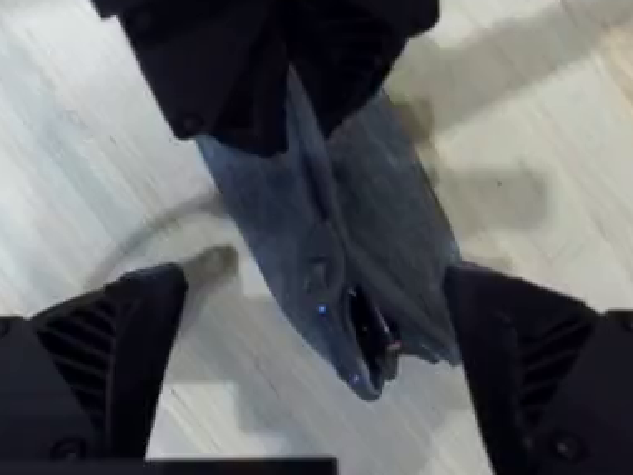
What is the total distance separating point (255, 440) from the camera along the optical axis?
0.319 meters

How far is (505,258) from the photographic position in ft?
1.023

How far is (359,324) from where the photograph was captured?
245 mm

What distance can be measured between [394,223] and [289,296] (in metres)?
0.067

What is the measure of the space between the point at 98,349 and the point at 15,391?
2.6 cm

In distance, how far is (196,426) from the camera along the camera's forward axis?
0.317m

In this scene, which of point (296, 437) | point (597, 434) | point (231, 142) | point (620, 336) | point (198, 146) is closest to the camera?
point (597, 434)

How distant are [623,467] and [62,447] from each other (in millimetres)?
101

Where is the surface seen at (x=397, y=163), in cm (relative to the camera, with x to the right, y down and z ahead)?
(3.4, -3.1, 25.5)

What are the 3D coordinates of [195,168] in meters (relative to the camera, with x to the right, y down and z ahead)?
(-0.060, -0.034, 0.301)

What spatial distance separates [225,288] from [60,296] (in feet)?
0.272

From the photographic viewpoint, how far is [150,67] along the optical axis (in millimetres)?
155

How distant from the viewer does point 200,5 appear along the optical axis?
0.148 meters

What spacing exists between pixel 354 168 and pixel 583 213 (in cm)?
13.7

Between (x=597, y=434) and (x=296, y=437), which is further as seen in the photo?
(x=296, y=437)

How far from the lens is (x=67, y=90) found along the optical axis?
293 mm

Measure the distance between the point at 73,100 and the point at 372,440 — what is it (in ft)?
0.755

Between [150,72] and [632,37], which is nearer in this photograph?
[150,72]

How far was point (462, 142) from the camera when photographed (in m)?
0.304

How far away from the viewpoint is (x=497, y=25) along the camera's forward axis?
0.297 meters

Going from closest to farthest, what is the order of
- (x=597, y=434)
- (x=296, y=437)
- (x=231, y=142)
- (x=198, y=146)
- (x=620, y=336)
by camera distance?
1. (x=597, y=434)
2. (x=620, y=336)
3. (x=231, y=142)
4. (x=198, y=146)
5. (x=296, y=437)

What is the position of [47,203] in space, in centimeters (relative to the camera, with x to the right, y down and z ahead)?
(-13.3, -1.7, 30.0)

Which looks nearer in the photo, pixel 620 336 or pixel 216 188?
pixel 620 336
